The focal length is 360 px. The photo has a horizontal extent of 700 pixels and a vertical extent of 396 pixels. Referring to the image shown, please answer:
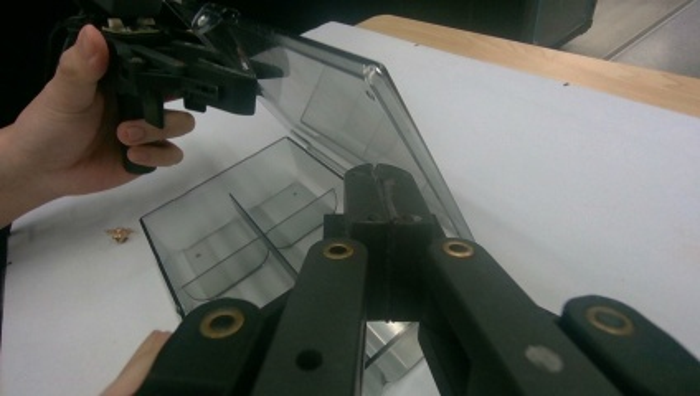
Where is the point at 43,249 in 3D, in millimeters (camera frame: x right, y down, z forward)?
(-263, 45, 306)

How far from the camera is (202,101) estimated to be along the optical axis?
0.732ft

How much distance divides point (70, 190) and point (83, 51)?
0.13 m

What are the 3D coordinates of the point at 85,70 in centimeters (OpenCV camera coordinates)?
(-15.5, -7.5, 20.9)

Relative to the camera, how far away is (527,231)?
0.23 metres

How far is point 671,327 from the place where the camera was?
0.579 ft

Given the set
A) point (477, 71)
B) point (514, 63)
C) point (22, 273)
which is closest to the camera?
point (22, 273)

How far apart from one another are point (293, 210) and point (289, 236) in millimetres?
27

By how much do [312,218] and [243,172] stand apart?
6.3 centimetres

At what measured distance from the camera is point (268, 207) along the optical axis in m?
0.29

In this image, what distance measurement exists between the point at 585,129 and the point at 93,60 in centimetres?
35.3

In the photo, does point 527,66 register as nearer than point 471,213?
No

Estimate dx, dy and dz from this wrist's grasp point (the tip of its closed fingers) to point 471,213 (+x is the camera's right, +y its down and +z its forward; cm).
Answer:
(7.7, 0.5, 13.9)

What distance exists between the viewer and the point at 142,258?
278mm

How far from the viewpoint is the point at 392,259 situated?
0.08m

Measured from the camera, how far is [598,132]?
0.943ft

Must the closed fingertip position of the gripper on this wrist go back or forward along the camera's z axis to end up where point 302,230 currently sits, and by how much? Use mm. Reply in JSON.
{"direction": "forward", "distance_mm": 155}

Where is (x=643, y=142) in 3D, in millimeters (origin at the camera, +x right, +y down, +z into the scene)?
(223, -42, 270)

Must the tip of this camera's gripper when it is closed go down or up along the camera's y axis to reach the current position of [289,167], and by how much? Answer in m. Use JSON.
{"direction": "up", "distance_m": 0.032}

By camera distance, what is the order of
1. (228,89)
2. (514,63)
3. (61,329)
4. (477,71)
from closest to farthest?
(228,89)
(61,329)
(477,71)
(514,63)

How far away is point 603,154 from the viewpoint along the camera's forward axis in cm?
26.9

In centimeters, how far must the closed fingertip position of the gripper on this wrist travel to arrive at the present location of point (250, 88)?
14.5

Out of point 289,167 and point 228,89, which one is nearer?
point 228,89

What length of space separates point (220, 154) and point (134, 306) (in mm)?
170

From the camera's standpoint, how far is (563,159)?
27.3cm

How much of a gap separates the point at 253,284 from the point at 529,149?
235 millimetres

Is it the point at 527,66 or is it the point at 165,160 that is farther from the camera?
the point at 527,66
